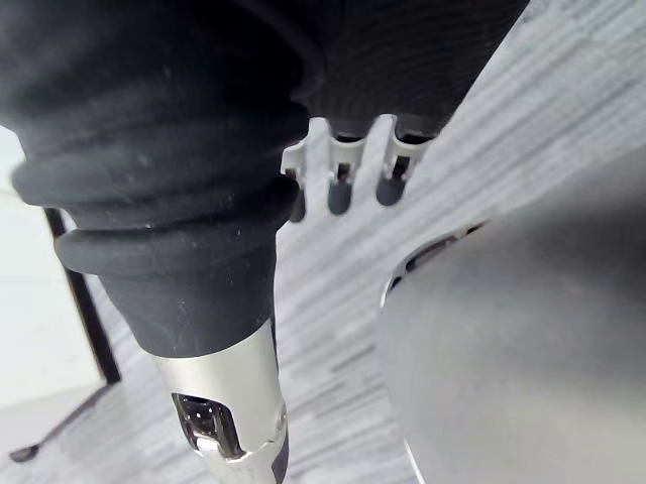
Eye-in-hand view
Relative to the camera, the spot at pixel 594,399 sits at a depth of 0.115 m.
From the camera's viewpoint, the farther of the spot at pixel 77,159 and the spot at pixel 162,396 is the spot at pixel 162,396.
Of the spot at pixel 510,202 and the spot at pixel 355,265, the shallower in depth is the spot at pixel 510,202.
The z-distance from the camera to the spot at pixel 168,229 is 0.055 m.
The camera's distance to the spot at pixel 427,41 comes out to 0.071 m.
The segment joining the spot at pixel 355,265 and the spot at pixel 594,399 has a length of 0.482 m.
